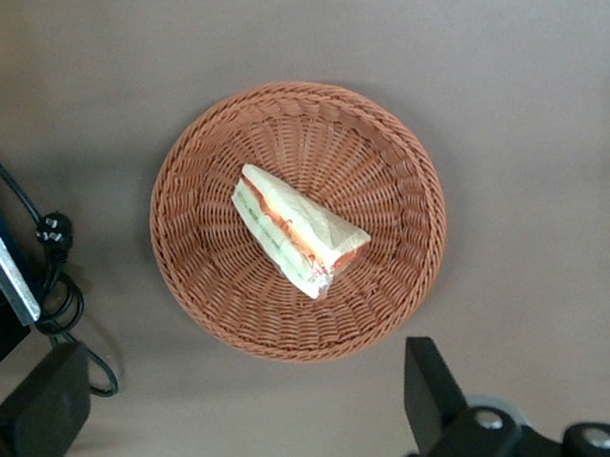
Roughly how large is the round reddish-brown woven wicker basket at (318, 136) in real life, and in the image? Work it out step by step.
Real size ≈ 28.9 cm
Edges: (197, 120), (400, 322)
Size in pixels = √((400 - 197)² + (322 - 120)²) = 286 px
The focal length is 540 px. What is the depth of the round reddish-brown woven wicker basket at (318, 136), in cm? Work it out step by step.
Distance = focal length × real size / size in pixels = 540 × 28.9 / 286 = 54.6 cm
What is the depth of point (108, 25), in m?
0.553
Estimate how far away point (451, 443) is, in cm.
9.8
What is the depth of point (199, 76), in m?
0.562
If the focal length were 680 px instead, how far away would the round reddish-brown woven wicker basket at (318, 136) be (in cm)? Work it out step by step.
Distance = focal length × real size / size in pixels = 680 × 28.9 / 286 = 68.7 cm
